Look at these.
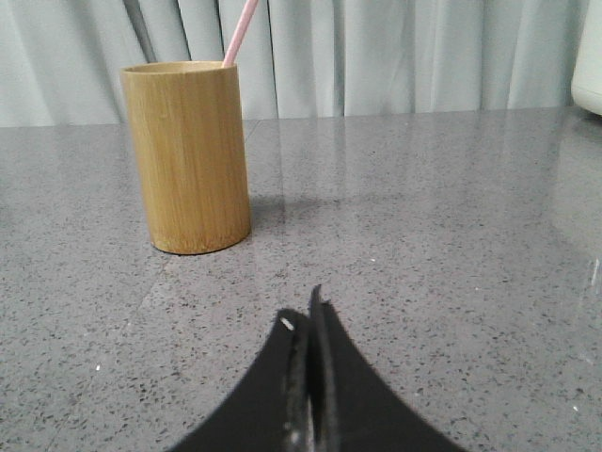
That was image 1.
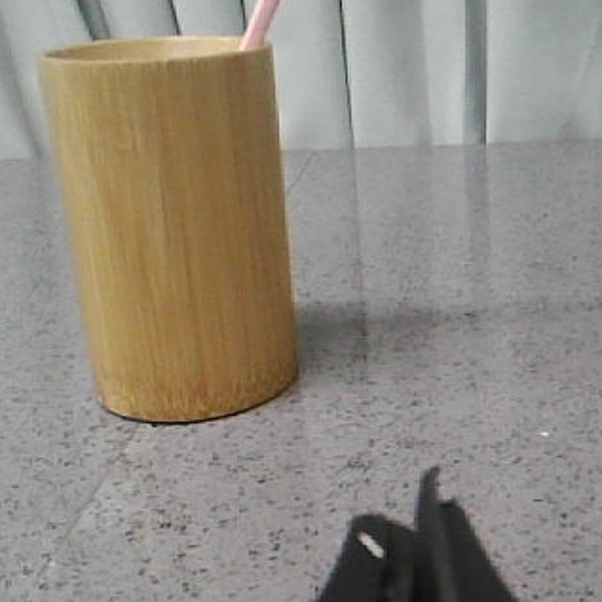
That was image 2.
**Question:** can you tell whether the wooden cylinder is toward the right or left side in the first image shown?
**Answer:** Left.

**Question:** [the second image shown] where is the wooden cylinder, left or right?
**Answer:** Left.

